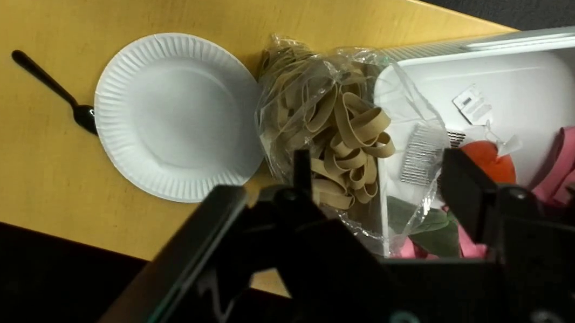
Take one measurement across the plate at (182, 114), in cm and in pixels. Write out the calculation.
True span ≈ 22.4 cm
Edges: (172, 33), (183, 202)
Apparent span = √((183 - 172)² + (202 - 33)²) = 169 px
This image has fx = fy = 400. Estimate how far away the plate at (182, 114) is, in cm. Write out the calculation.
Distance from the camera = focal length · true span / apparent span = 400 · 22.4 / 169 = 53.0 cm
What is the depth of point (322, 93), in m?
0.32
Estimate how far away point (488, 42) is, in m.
0.39
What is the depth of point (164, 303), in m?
0.08
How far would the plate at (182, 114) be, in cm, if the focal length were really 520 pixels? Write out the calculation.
Distance from the camera = focal length · true span / apparent span = 520 · 22.4 / 169 = 68.9 cm
